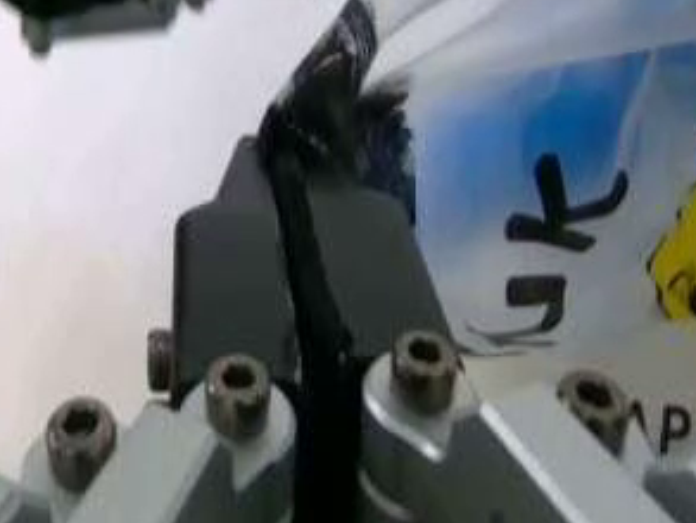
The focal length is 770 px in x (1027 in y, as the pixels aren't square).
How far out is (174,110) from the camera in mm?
620

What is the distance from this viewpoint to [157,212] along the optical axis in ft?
2.100

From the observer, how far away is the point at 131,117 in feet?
2.127

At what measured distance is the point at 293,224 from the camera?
12.3cm

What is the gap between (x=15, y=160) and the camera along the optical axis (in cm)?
75.1

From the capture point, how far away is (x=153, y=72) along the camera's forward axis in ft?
2.063
